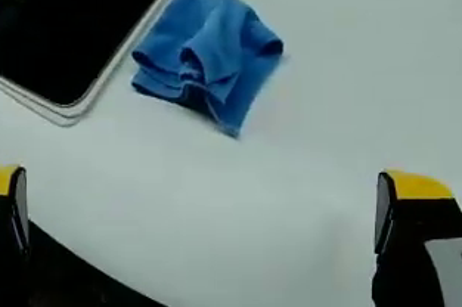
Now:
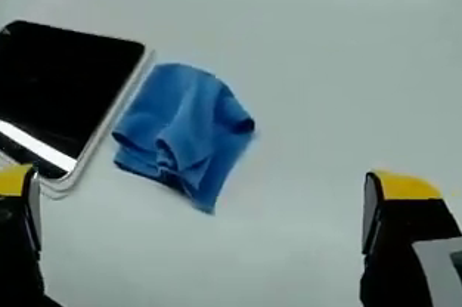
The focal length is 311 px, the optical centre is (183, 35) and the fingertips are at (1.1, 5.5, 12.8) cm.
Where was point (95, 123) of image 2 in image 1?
[111, 50]
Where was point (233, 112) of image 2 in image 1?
[261, 35]
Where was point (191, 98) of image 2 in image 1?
[217, 16]
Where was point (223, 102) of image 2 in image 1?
[250, 25]
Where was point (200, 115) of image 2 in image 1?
[226, 33]
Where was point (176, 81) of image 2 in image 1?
[200, 4]
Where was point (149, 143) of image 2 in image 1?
[171, 63]
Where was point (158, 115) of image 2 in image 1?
[181, 36]
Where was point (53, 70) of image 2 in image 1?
[71, 4]
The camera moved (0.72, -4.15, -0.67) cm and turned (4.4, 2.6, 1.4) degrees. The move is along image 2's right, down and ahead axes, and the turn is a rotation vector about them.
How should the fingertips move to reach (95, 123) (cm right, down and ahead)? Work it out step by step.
Match in image 1: (111, 50)
Lens distortion: too large to triangulate
Depth by eye ≈ 23.5 cm
Right of the camera ≈ -7.1 cm
Down from the camera ≈ 7.0 cm
From the fingertips = (right, down, depth) - fingertips = (-7.1, 7.0, 23.5) - (1.1, 5.5, 12.8) = (-8.2, 1.5, 10.7) cm
Would the fingertips close on that exact spot? no
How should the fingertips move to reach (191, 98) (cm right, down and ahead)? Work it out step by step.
Match in image 1: (217, 16)
Lens distortion: small
With the camera's turn undone = (217, 16) rotated by (-4.4, -2.6, -1.4) degrees = (203, 39)
Disparity in y = 39 - 98 = -59 px
Pixels from centre = 39 - 35 = 4 px
Depth = (focal length · move down - pixels from centre · move ahead) / disparity = (311 · (-4.15) - 4 · (-0.67)) / (-59) = (-1290.65 - (-2.68)) / (-59) = -1287.97 / (-59) = 21.8 cm
Right of the camera = (x - centre x) · depth / focal length = (191 - 183) · 21.8 / 311 = 0.6 cm
Down from the camera = (y - centre y) · depth / focal length = (98 - 35) · 21.8 / 311 = 4.4 cm
From the fingertips = (right, down, depth) - fingertips = (0.6, 4.4, 21.8) - (1.1, 5.5, 12.8) = (-0.5, -1.1, 9.0) cm
Would the fingertips close on that exact spot? no
